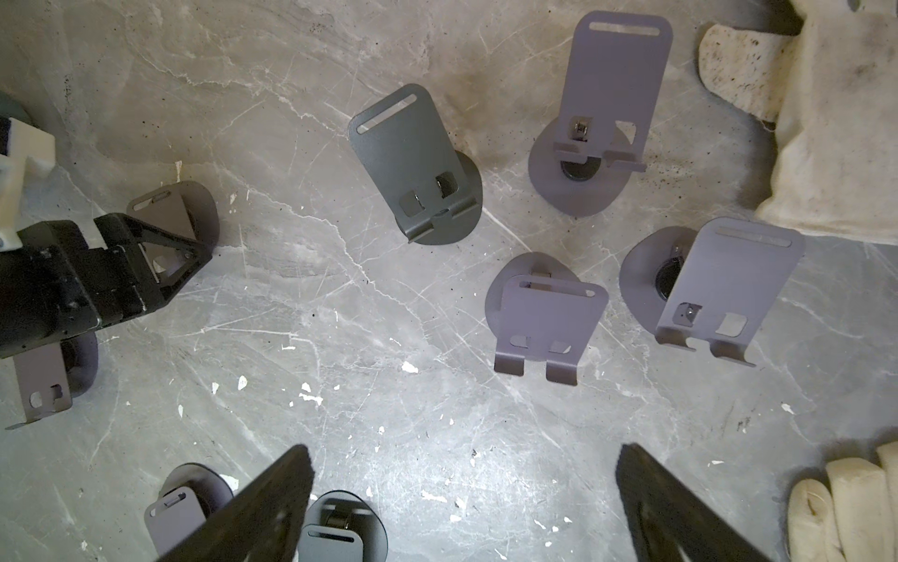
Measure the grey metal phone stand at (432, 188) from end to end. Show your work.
True span ≈ 12.5 cm
Endpoints: (380, 101), (462, 238)
Span in the image = sqrt((462 - 380)^2 + (238 - 101)^2) = 160 px
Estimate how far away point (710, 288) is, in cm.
20.4
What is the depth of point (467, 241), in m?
0.29
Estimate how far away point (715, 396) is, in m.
0.26
